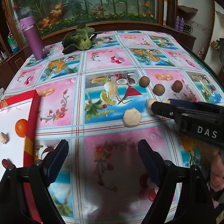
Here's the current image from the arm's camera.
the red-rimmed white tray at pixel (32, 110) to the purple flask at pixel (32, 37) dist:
34.6 centimetres
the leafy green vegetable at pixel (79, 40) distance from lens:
27.9 centimetres
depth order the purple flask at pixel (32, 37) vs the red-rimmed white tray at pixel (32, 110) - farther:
the purple flask
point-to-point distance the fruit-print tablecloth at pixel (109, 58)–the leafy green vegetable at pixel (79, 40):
13.3 centimetres
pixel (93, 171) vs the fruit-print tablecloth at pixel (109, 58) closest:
pixel (93, 171)
